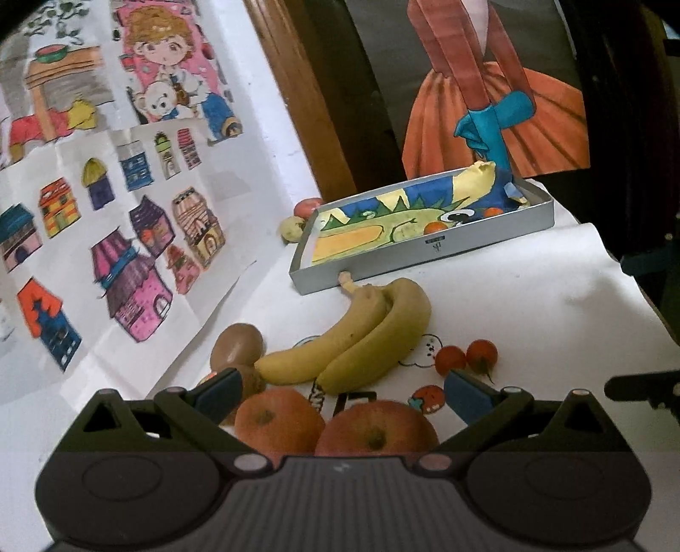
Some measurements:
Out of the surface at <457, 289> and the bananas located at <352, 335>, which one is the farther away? the surface at <457, 289>
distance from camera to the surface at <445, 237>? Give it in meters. approximately 0.350 m
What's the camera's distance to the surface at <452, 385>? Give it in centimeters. approximately 12.9 cm
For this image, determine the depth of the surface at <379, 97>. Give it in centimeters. approximately 69.8 cm
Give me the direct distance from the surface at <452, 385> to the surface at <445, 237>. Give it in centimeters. approximately 25.5 cm
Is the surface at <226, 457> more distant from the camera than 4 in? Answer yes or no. no
